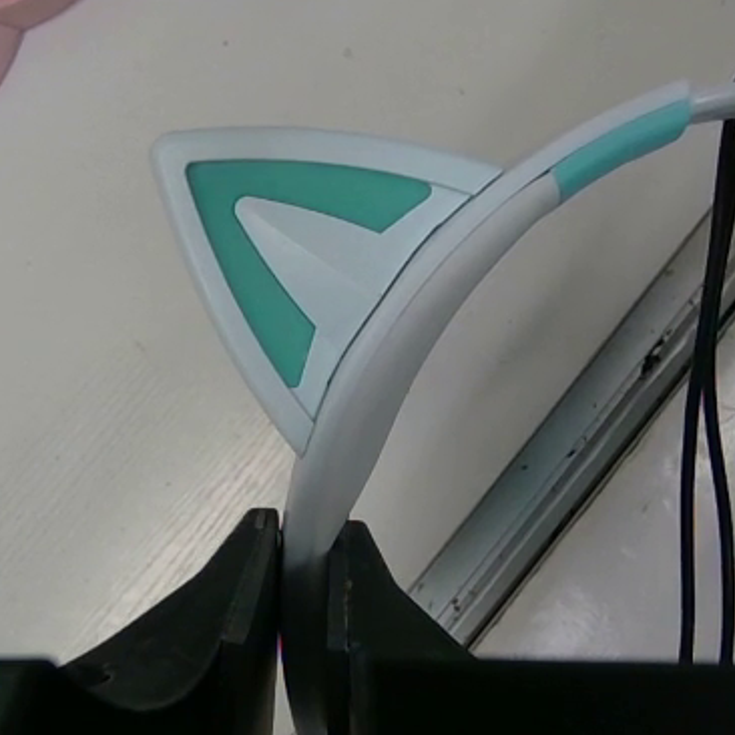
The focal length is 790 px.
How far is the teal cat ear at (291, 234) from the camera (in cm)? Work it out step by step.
Actual size ≈ 4.0 cm
Opposite edges: (159, 141), (380, 298)
Size in the image = √((380 − 159)² + (298 − 141)²) = 271 px
Depth = focal length × actual size ÷ size in the image = 790 × 4.0 ÷ 271 = 11.7 cm
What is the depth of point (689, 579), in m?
0.387
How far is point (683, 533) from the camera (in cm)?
38.9
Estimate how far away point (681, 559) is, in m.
0.389
